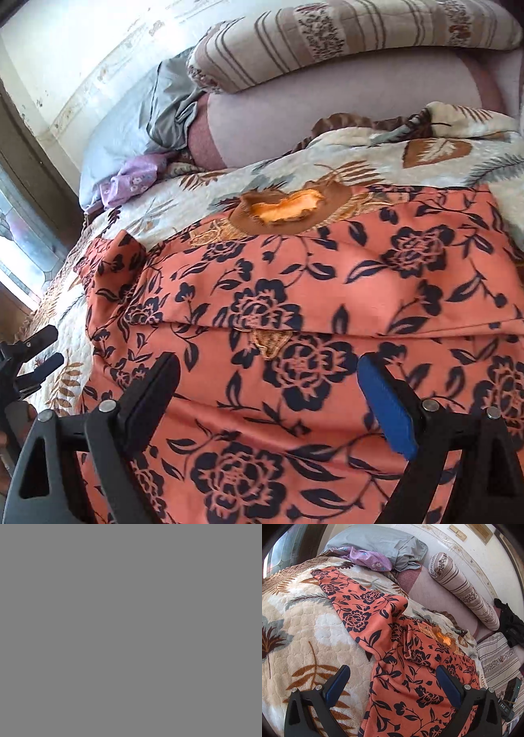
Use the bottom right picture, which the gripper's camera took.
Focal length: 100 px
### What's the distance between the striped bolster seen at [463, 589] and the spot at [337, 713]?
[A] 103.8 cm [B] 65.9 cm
[B] 65.9 cm

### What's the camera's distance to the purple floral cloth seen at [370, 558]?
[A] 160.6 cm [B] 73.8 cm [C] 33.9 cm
[C] 33.9 cm

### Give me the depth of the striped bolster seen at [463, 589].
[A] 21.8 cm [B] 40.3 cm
[B] 40.3 cm

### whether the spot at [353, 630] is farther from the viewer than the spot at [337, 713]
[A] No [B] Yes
[B] Yes

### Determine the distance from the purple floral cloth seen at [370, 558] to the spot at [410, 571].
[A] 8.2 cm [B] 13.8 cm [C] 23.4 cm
[C] 23.4 cm

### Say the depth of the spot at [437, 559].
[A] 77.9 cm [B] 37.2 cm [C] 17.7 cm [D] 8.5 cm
[B] 37.2 cm

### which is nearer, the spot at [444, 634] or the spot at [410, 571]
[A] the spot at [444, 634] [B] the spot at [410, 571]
[A] the spot at [444, 634]

